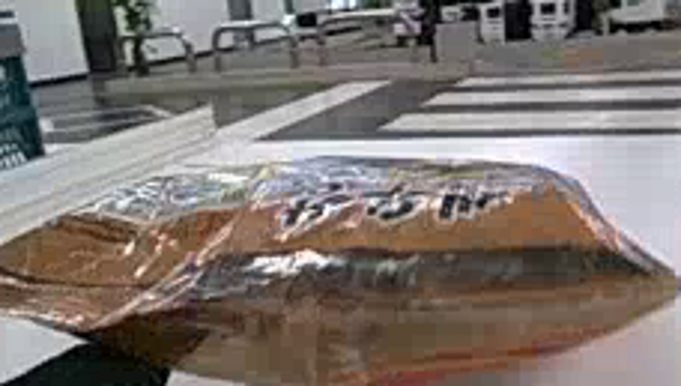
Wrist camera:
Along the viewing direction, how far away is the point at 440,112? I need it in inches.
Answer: About 190.5 in.
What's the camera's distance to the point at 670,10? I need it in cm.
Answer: About 830.0 cm.
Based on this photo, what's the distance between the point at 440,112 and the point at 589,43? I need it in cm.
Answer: About 302.4 cm.
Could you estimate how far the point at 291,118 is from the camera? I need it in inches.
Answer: About 206.7 in.
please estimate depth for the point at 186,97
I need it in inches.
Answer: About 292.2 in.
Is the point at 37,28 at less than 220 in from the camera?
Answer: No.
